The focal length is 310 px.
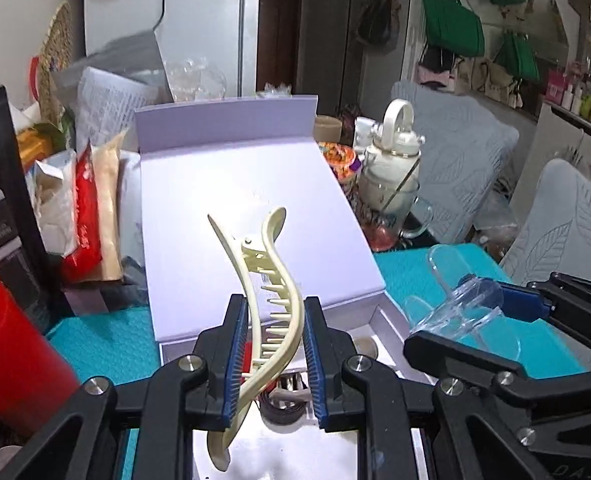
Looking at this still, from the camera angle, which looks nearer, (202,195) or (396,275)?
(202,195)

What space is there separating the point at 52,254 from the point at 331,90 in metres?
3.15

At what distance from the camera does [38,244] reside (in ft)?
0.73

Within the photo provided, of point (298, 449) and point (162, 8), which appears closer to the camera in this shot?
point (298, 449)

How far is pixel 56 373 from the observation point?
187 mm

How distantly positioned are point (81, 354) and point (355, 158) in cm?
44.4

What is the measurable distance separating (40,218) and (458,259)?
1.785ft

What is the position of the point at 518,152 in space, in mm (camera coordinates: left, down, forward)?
(-1468, -537, 1566)

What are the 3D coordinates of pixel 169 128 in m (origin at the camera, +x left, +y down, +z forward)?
(0.142, -0.127, 0.314)

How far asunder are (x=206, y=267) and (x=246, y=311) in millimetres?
171

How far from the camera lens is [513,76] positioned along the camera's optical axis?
163.3 centimetres

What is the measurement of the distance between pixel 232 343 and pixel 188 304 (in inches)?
6.89

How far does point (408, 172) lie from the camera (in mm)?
429

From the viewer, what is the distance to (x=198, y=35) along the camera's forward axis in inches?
26.96

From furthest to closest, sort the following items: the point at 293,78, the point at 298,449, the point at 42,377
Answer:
the point at 293,78, the point at 298,449, the point at 42,377

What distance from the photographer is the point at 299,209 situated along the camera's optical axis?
0.33m

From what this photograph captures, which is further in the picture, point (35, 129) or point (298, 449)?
point (35, 129)

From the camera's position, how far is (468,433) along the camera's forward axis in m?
0.05

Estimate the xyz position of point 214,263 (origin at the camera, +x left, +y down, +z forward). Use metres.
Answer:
(0.073, 0.022, 0.272)

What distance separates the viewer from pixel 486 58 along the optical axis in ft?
5.42

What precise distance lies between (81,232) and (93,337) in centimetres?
11.2

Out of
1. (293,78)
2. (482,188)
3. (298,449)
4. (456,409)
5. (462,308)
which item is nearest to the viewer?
(456,409)

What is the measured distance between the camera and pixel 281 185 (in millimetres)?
336
